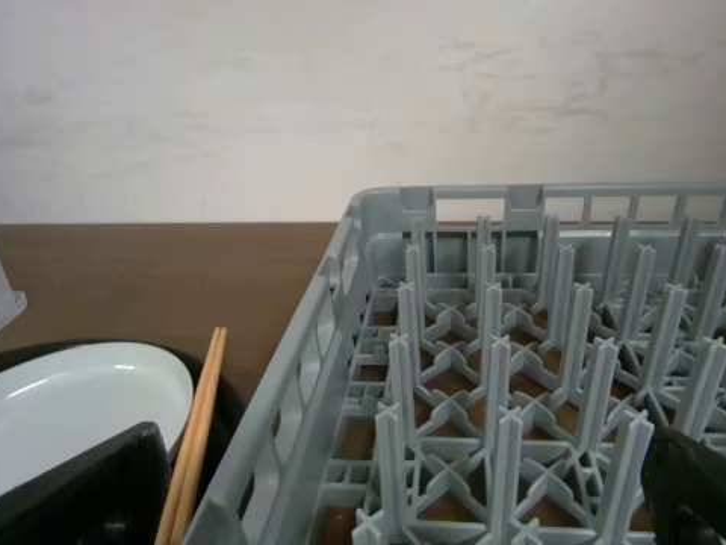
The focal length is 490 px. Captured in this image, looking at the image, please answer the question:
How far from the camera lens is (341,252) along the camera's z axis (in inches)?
13.82

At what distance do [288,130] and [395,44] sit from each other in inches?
6.52

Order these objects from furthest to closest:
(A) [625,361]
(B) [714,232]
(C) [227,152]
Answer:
1. (C) [227,152]
2. (B) [714,232]
3. (A) [625,361]

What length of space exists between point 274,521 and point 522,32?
51.8 cm

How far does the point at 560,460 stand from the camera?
271 mm

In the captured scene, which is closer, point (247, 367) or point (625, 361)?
point (625, 361)

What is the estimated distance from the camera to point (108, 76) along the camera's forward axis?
61.9 centimetres

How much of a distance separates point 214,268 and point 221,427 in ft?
0.892

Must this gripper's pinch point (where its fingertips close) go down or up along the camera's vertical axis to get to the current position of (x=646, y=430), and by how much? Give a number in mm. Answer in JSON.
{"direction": "down", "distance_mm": 32}

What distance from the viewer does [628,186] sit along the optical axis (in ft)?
1.309

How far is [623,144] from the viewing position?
0.549 metres

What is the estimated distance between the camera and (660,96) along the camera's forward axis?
1.700ft

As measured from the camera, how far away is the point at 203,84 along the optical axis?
60.3 cm

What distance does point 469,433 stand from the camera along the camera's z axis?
0.304m

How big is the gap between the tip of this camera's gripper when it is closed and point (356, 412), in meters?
0.245

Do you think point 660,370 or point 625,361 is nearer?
point 660,370

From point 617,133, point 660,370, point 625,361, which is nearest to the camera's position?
point 660,370

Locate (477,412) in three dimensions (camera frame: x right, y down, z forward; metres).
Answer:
(0.076, 0.093, 0.320)

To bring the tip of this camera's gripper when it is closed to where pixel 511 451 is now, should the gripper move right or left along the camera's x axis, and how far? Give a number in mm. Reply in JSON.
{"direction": "right", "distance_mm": 59}

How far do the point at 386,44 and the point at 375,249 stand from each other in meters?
0.247

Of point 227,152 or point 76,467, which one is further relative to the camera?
point 227,152

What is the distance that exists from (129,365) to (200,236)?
11.13 inches

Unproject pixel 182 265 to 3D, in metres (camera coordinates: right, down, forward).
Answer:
(-0.208, -0.008, 0.583)

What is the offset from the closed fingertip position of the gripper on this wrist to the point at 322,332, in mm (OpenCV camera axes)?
(-30, 2, 207)

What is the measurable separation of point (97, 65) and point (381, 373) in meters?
0.530

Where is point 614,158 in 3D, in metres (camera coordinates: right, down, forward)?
(0.298, -0.135, 0.558)

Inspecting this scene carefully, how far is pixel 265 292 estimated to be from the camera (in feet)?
1.679
